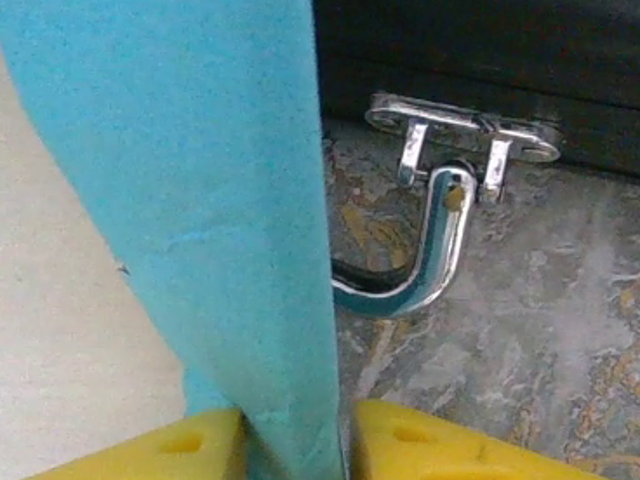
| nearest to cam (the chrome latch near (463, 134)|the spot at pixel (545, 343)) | the chrome latch near (463, 134) |
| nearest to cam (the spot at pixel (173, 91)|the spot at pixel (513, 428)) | the spot at pixel (173, 91) |
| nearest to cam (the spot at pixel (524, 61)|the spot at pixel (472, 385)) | the spot at pixel (524, 61) |
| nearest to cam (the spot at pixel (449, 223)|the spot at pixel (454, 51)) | the spot at pixel (454, 51) |
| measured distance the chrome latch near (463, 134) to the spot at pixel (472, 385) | 5.3cm |
